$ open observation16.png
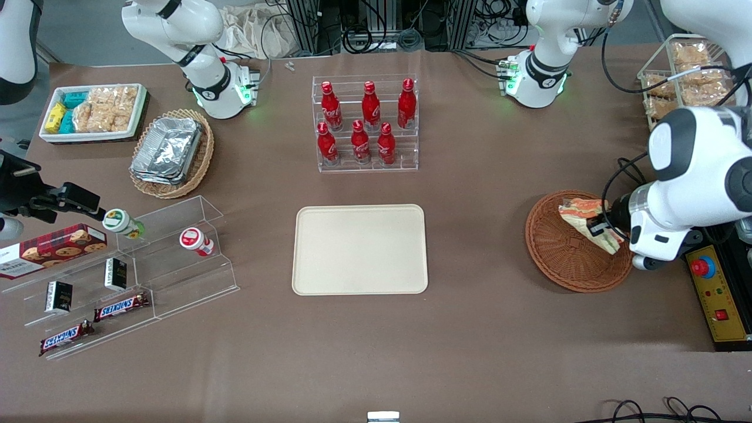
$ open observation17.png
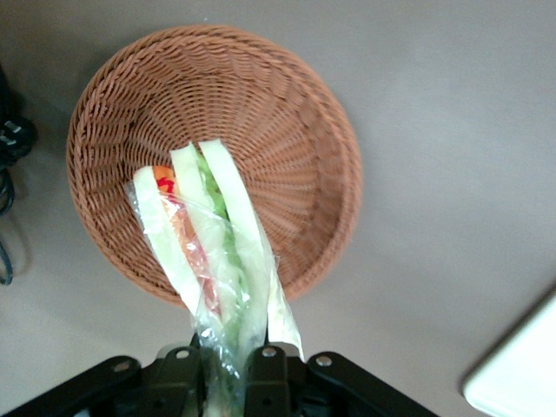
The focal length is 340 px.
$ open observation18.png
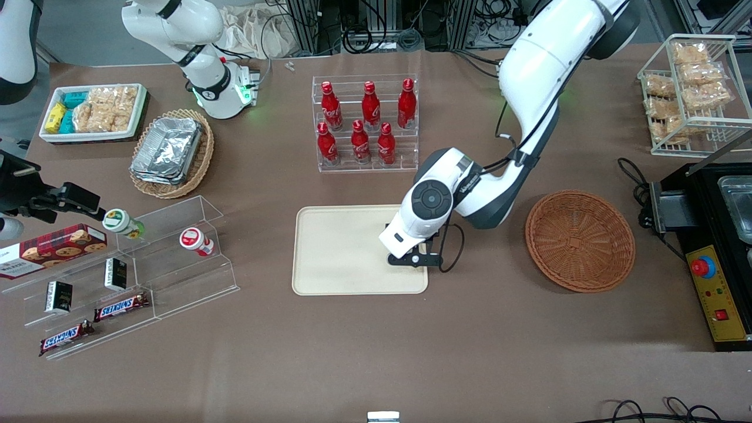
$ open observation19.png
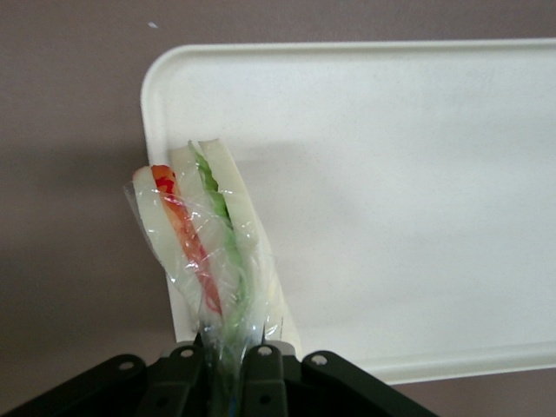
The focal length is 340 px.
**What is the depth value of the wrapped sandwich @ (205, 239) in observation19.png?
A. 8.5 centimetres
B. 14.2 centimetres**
B

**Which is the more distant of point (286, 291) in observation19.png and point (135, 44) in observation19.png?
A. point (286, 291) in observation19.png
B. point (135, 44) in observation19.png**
A

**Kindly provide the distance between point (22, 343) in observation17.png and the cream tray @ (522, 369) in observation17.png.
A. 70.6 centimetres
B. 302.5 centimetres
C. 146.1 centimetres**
A

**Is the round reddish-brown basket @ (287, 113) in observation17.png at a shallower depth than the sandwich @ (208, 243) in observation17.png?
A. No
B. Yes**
A

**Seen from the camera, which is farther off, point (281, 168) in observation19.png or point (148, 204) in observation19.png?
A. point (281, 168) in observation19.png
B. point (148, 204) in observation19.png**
A

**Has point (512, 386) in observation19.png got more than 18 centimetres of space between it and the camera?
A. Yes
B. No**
A

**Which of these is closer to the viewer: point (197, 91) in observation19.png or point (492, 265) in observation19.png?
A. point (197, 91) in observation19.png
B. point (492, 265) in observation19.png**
A

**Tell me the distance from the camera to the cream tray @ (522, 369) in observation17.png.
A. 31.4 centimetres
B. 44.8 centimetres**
B

